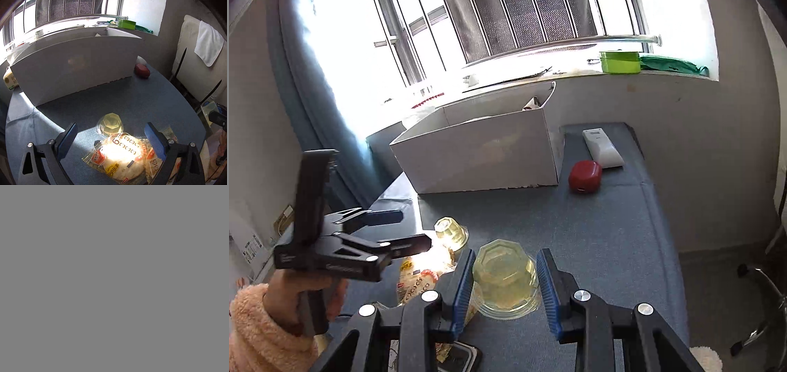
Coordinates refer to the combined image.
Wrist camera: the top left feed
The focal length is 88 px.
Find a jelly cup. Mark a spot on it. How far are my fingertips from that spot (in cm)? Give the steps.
Where the fingertips would meet: pixel (111, 121), depth ≈ 13.1 cm
Jelly cup: pixel (110, 125), depth ≈ 12.2 cm
Ahead = object depth - fingertip depth = 12.2 - 13.1 = -0.9 cm
Right of the fingertips ≈ -0.1 cm
Down from the fingertips ≈ 0.3 cm
Total distance = √(ahead² + right² + down²) = √((-0.9)² + (-0.1)² + 0.3²) = 1.0 cm
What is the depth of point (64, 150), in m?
0.065
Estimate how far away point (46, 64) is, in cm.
10.5
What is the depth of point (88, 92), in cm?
19.5
